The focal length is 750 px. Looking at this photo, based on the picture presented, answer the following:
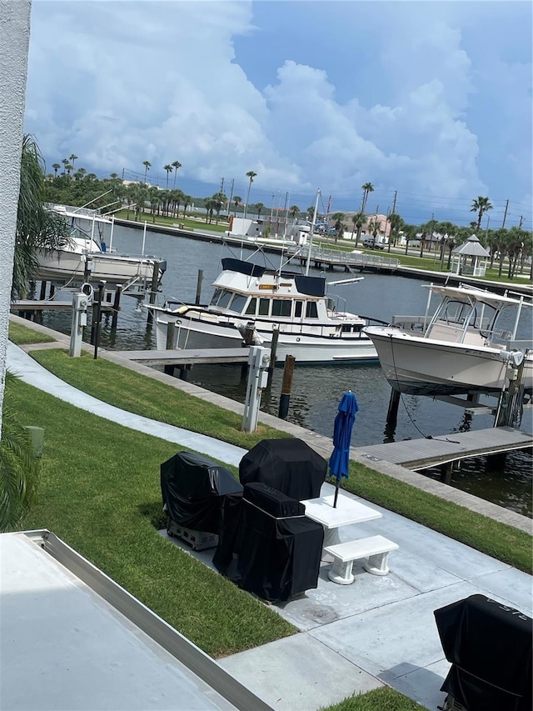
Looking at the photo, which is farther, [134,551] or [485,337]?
[485,337]

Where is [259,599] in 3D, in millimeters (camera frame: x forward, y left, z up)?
(7602, 72, -2478)

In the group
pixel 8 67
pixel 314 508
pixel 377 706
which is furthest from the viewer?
pixel 314 508

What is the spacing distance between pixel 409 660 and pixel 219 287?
23.3 m

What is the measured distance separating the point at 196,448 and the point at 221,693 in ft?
31.3

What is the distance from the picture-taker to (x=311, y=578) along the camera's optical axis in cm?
772

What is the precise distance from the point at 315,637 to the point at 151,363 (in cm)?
1617

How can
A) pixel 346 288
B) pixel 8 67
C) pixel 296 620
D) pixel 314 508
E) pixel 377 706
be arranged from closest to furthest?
pixel 8 67, pixel 377 706, pixel 296 620, pixel 314 508, pixel 346 288

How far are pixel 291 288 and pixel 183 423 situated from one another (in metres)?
15.2

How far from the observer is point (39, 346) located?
66.0ft

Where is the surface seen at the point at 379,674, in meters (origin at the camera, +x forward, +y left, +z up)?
(6.55, -0.99, -2.79)

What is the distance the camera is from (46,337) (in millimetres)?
21547

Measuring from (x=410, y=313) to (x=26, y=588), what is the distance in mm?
52438

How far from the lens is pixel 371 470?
12977 mm

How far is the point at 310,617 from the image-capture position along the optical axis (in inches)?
294

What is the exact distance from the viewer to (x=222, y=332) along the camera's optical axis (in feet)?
90.2

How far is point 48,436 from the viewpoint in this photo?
1173 centimetres

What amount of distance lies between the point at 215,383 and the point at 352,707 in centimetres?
2010

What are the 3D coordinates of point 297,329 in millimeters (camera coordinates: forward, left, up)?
(29000, -1210, 1000)

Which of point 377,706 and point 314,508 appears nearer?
point 377,706

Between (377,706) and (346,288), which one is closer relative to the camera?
(377,706)

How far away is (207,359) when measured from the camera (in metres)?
24.2

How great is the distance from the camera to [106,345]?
1195 inches
